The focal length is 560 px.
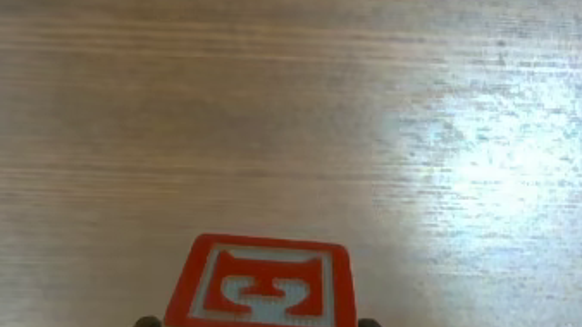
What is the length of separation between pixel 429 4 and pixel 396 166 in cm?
5.8

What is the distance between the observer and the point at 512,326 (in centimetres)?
25.7

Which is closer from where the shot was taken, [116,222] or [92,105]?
[92,105]

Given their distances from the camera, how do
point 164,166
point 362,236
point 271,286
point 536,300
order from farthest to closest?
point 536,300 > point 362,236 > point 164,166 > point 271,286

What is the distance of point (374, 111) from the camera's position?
0.605 feet

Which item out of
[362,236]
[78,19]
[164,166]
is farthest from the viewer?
[362,236]

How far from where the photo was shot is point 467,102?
18.5cm

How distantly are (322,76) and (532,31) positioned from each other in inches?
2.55

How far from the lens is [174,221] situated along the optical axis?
20.6cm

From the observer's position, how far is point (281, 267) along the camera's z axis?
0.304ft

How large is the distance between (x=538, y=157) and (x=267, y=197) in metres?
0.10

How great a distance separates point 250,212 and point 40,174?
75 millimetres

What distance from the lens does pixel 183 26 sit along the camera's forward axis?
0.16 metres

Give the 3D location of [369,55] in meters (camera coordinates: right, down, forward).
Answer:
(0.024, -0.033, 0.172)

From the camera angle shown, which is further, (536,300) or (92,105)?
(536,300)

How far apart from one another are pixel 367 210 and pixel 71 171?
10.7cm

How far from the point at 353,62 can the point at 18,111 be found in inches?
4.25

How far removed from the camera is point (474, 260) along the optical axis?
230mm

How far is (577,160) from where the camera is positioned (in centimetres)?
20.3

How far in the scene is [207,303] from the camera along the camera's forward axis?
0.274 feet

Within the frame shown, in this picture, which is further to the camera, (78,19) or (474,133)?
(474,133)

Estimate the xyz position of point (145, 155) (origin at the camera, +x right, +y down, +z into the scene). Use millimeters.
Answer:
(-50, -3, 188)

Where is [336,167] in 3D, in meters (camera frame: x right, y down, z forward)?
(0.016, 0.001, 0.197)
